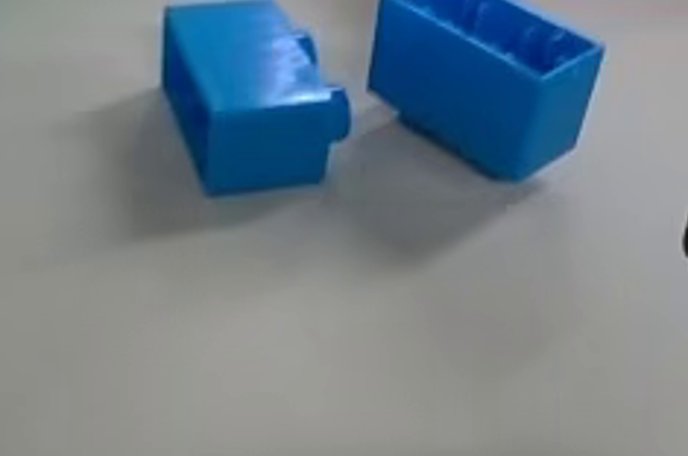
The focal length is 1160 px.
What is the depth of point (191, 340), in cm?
15.6
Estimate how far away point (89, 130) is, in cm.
19.2
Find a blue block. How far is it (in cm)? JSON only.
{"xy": [475, 68], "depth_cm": 17.7}
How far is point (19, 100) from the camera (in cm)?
19.7
